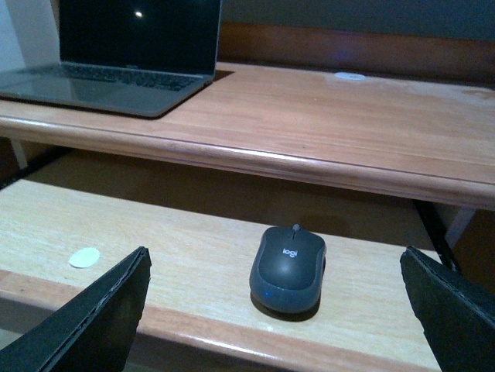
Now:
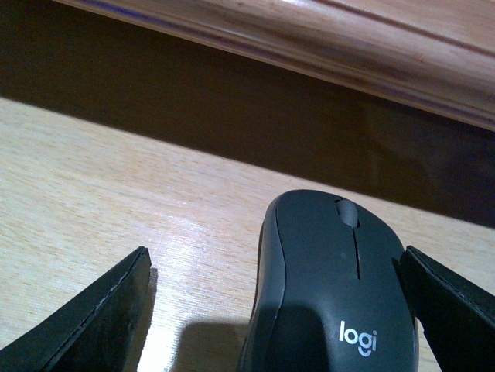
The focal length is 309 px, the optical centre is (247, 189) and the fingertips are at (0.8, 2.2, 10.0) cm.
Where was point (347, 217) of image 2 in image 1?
[294, 227]
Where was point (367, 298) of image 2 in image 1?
[296, 245]
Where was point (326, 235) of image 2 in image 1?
[284, 233]
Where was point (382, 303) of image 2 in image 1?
[302, 245]
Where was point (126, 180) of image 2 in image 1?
[202, 230]
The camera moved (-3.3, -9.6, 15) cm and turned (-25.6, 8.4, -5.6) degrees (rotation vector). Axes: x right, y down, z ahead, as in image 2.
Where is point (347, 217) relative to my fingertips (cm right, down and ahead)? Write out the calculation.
Same point in image 1: (294, 227)
Lens distortion: small
With the camera's turn undone = (294, 227) rotated by (25.6, -8.4, 5.6) degrees = (252, 88)
Disparity in y = 88 - 217 = -129 px
Pixels from centre = 88 - 189 = -101 px
Depth = (focal length × move down - pixels from centre × move ahead) / disparity = (309 × (-9.6) - (-101) × 15) / (-129) = (-2966.4 - (-1515)) / (-129) = -1451.4 / (-129) = 11.3 cm
Right of the camera = (x - centre x) × depth / focal length = (347 - 247) × 11.3 / 309 = 3.7 cm
Down from the camera = (y - centre y) × depth / focal length = (217 - 189) × 11.3 / 309 = 1.0 cm
Offset = (right, down, depth) - fingertips = (3.7, 1.0, 11.3) - (0.8, 2.2, 10.0) = (2.9, -1.2, 1.3) cm
Would closing now pinch that exact spot? no
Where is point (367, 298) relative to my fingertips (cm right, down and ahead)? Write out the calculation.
Same point in image 1: (296, 245)
Lens distortion: small
With the camera's turn undone = (296, 245) rotated by (25.6, -8.4, 5.6) degrees = (251, 107)
Disparity in y = 107 - 298 = -191 px
Pixels from centre = 107 - 189 = -82 px
Depth = (focal length × move down - pixels from centre × move ahead) / disparity = (309 × (-9.6) - (-82) × 15) / (-191) = (-2966.4 - (-1230)) / (-191) = -1736.4 / (-191) = 9.1 cm
Right of the camera = (x - centre x) × depth / focal length = (367 - 247) × 9.1 / 309 = 3.5 cm
Down from the camera = (y - centre y) × depth / focal length = (298 - 189) × 9.1 / 309 = 3.2 cm
Offset = (right, down, depth) - fingertips = (3.5, 3.2, 9.1) - (0.8, 2.2, 10.0) = (2.7, 1.0, -0.9) cm
Would closing now pinch that exact spot? maybe
